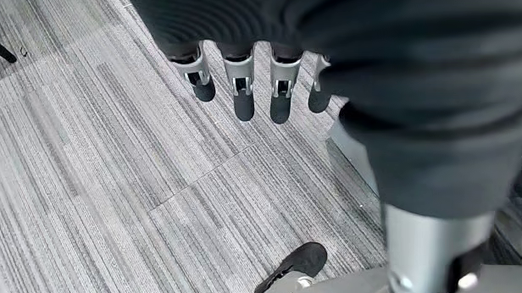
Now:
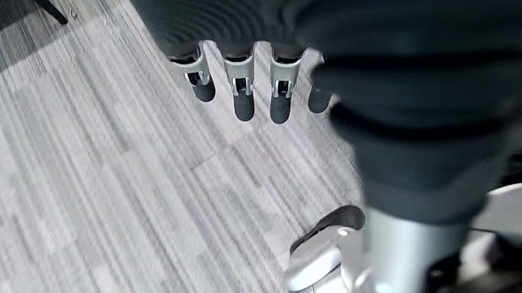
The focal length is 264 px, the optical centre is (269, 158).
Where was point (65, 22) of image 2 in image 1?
[14, 60]
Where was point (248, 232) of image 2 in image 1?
[209, 278]
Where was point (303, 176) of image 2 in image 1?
[266, 214]
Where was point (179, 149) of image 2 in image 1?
[134, 191]
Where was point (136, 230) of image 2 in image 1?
[84, 285]
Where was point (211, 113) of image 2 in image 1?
[170, 151]
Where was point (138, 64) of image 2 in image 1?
[91, 103]
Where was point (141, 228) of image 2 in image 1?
[91, 281]
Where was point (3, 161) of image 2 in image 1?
out of view
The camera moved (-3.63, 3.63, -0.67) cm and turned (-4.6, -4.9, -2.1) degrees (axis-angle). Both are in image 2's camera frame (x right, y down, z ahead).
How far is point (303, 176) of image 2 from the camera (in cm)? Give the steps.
Same point in image 1: (266, 214)
Lens distortion: small
Corrected for the turn = (266, 214) rotated by (4.6, 4.9, 2.1) degrees = (287, 193)
Disparity in y = 193 - 176 = 17 px
Pixels from centre = 193 - 158 = 35 px
Depth = (focal length · move down - pixels from centre · move ahead) / disparity = (264 · 3.63 - 35 · (-0.67)) / 17 = (958.32 - (-23.45)) / 17 = 981.77 / 17 = 57.8 cm
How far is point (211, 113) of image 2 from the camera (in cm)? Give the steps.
Same point in image 1: (170, 151)
Lens distortion: small
Corrected for the turn = (170, 151) rotated by (4.6, 4.9, 2.1) degrees = (195, 127)
Disparity in x = 195 - 211 = -16 px
Pixels from centre = 195 - 269 = -74 px
Depth = (focal length · move right - pixels from centre · move ahead) / disparity = (264 · (-3.63) - (-74) · (-0.67)) / (-16) = (-958.32 - 49.58) / (-16) = -1007.9 / (-16) = 63.0 cm
